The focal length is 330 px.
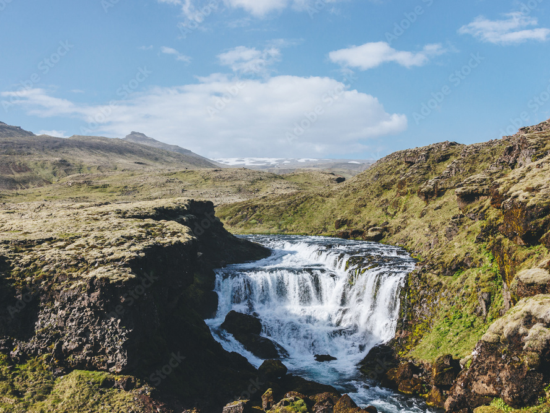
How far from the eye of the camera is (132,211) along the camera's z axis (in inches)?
1511

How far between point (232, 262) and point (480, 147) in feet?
185

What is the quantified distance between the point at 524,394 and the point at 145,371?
874 inches

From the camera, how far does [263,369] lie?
27176 mm

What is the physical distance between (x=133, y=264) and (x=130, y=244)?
352 centimetres

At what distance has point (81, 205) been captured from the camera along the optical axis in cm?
4252

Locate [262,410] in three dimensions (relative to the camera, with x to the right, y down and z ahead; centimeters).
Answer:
(-86, 1365, 2180)

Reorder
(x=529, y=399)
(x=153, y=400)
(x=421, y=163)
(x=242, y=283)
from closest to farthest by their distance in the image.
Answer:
(x=529, y=399) → (x=153, y=400) → (x=242, y=283) → (x=421, y=163)

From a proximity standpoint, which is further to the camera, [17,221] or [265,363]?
[17,221]

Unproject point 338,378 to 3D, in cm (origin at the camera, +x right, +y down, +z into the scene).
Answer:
(552, 1499, 2843)

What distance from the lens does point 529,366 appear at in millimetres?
17054

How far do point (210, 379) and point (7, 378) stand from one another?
493 inches

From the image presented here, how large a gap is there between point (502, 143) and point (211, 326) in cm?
6569

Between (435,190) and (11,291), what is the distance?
63.5m

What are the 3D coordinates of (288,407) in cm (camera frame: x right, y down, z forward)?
(90, 1310, 2128)

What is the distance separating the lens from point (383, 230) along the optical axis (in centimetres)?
6601

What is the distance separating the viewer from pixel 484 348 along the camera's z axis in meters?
20.6

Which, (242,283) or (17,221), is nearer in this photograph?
(17,221)

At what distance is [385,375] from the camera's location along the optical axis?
2700 centimetres

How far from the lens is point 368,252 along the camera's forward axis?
49127mm

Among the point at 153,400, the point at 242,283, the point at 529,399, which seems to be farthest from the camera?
the point at 242,283

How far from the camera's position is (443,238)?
143 ft

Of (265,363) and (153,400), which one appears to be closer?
(153,400)
